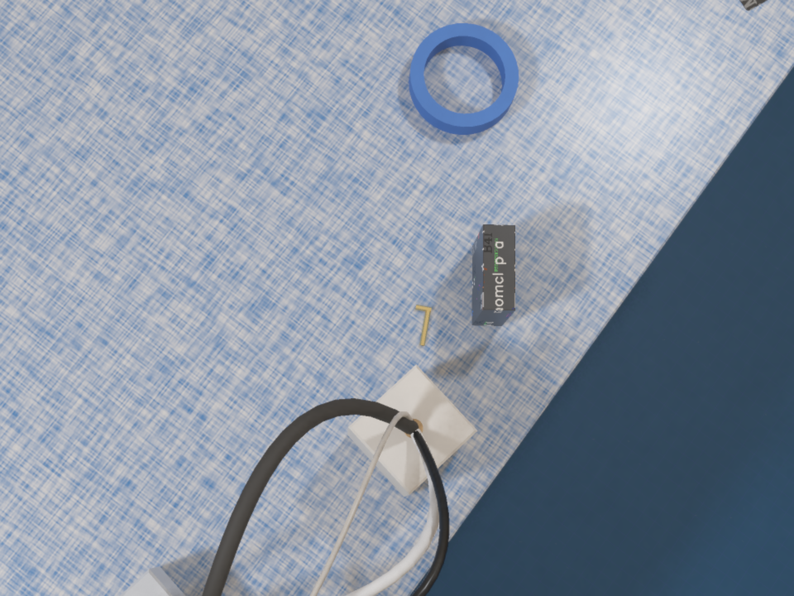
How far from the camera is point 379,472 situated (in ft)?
3.544

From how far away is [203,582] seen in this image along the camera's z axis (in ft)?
3.464

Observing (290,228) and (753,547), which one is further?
(753,547)

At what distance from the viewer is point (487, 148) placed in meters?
1.139

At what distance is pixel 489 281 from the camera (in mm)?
1029

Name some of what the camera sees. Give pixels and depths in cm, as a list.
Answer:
- box (494, 275): 103.0 cm
- hex key (425, 322): 110.2 cm

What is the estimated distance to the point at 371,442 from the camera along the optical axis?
99.2 centimetres

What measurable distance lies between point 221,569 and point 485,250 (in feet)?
1.215

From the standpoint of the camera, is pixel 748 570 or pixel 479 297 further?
pixel 748 570

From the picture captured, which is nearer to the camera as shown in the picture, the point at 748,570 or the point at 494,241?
the point at 494,241

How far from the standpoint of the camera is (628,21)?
3.836 feet

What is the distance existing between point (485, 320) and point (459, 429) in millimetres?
124

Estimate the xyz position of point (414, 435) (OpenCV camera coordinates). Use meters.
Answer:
(0.014, 0.112, 0.984)

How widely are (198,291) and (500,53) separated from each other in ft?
1.171

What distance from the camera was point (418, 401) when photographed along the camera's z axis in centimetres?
100.0

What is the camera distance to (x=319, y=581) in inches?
33.08

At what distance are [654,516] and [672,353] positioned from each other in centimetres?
23.5

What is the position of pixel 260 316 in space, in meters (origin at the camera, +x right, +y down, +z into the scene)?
(-0.124, 0.017, 1.100)
